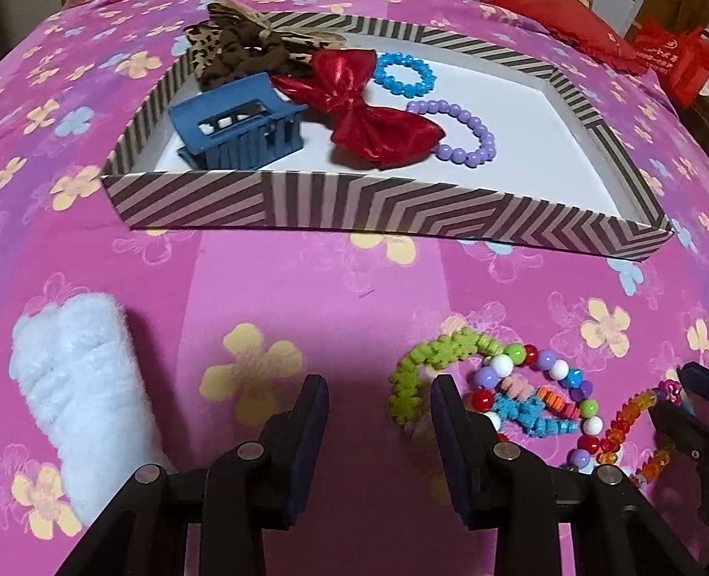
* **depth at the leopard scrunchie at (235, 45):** 192mm
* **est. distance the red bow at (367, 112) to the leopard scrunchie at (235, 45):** 113mm
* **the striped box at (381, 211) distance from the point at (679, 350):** 222mm
